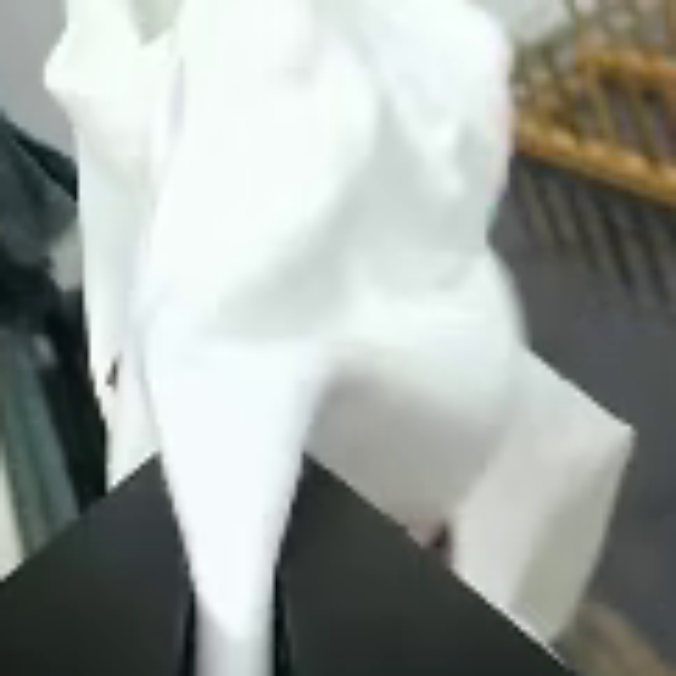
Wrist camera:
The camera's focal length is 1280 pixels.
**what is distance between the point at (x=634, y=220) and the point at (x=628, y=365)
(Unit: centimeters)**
16.9 centimeters

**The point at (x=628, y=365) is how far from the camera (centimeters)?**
77.3 centimeters

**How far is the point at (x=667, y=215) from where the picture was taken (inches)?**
35.4 inches

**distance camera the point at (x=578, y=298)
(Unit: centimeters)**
85.0 centimeters

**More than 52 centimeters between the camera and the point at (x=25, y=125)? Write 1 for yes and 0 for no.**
1

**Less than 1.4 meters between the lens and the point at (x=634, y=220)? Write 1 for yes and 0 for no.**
1

